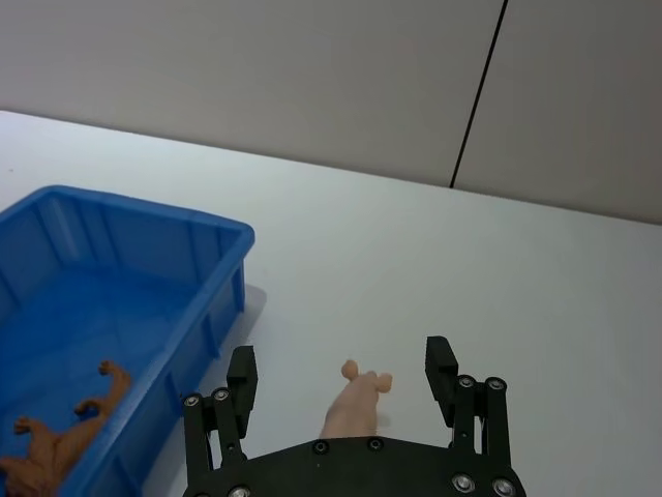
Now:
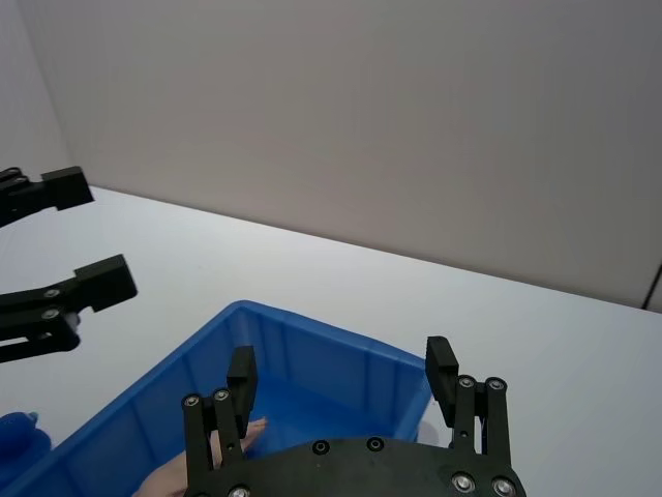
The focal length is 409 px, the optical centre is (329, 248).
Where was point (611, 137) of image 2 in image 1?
[418, 23]
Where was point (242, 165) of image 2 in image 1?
[55, 53]
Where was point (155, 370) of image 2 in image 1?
out of view
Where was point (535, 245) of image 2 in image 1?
[363, 133]
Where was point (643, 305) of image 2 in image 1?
[451, 183]
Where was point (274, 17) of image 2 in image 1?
out of view
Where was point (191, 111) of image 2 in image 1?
out of view
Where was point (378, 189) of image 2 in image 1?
[213, 81]
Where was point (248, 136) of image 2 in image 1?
[56, 15]
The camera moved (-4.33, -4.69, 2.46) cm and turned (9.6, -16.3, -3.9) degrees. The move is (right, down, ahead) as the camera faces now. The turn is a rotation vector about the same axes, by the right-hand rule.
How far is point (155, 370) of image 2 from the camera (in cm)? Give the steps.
In image 1: out of view, so can't triangulate
Depth ≈ 28.4 cm
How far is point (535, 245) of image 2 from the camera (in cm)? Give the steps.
In image 1: (363, 133)
Lens distortion: small
With the camera's turn undone = (363, 133) rotated by (-9.6, 16.3, 3.9) degrees = (489, 206)
Parallax in x = 489 − 535 = -46 px
Pixels from centre = 489 − 329 = 160 px
Depth = (focal length × move right − pixels from centre × move ahead) / parallax = (409 × (-4.33) − 160 × 2.46) / (-46) = (-1770.97 − 393.6) / (-46) = -2164.57 / (-46) = 47.1 cm
